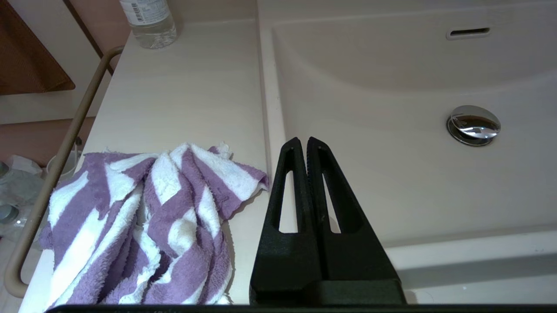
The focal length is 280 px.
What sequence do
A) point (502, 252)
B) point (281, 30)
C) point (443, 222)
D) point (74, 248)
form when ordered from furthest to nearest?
1. point (281, 30)
2. point (443, 222)
3. point (74, 248)
4. point (502, 252)

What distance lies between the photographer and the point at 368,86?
0.449 meters

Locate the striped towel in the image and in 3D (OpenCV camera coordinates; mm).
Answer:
(144, 222), at (-117, 54, 245)

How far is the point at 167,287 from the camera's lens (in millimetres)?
209

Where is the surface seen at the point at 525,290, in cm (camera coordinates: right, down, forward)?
(19.8, 10.5, 22.6)

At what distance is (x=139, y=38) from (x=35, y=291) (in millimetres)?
362

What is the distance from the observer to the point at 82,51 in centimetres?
51.0

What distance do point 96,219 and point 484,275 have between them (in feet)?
1.053

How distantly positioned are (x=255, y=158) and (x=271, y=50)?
12.4 cm

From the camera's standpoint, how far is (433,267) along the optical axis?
0.191m

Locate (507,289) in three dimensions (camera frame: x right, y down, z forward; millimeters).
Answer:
(185, 104, 227)

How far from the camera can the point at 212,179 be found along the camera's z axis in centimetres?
26.8

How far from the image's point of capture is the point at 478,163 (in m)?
0.367

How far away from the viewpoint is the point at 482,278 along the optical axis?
0.220m

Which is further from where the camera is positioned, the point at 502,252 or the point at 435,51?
the point at 435,51

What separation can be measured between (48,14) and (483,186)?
0.682 metres

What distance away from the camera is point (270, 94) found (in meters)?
0.280

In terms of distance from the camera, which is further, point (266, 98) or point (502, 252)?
point (266, 98)
